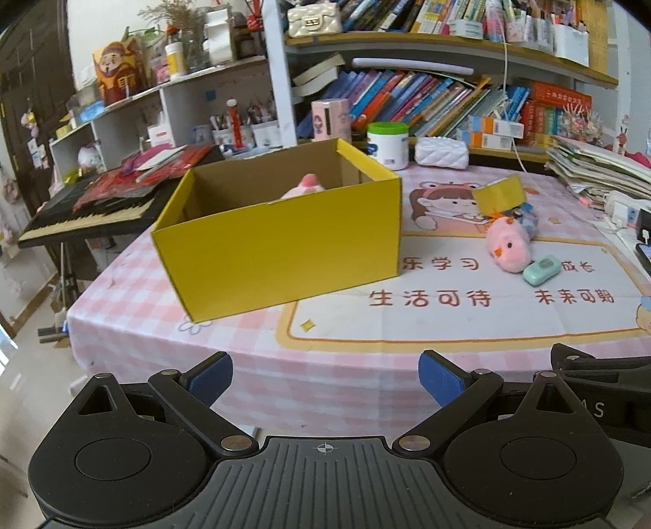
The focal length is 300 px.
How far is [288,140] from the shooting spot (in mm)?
704

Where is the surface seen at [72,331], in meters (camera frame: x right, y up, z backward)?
(-0.413, -0.082, -0.358)

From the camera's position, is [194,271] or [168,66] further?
[168,66]

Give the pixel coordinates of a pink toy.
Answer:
[303, 187]

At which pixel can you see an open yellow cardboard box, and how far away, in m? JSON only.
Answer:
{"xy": [281, 243], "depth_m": 0.277}

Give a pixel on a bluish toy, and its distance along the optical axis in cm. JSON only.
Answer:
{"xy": [527, 215], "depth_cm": 35.7}

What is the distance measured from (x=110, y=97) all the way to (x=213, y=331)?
971 mm

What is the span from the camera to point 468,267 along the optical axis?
0.34 meters

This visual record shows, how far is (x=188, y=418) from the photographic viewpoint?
6.7 centimetres

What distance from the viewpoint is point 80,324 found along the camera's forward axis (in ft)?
1.11

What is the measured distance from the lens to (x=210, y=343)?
0.28m

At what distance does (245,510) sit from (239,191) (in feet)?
1.48

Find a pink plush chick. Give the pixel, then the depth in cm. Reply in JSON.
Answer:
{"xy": [508, 243], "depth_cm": 31.0}

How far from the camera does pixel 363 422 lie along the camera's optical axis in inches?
11.70

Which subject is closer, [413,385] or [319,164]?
[413,385]

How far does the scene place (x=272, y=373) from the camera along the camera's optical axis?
11.02 inches

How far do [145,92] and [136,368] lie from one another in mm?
861

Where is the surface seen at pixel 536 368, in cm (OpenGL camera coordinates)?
(19.0, -7.9, -21.9)

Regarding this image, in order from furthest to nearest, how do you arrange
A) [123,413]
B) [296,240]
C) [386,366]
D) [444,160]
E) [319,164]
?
[444,160] → [319,164] → [296,240] → [386,366] → [123,413]

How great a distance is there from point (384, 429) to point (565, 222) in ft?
1.52

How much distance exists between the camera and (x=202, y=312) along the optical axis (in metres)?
0.30

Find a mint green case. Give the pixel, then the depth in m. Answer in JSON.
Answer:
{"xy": [541, 269], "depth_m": 0.294}

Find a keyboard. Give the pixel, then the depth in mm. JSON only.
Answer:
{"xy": [89, 214], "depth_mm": 657}
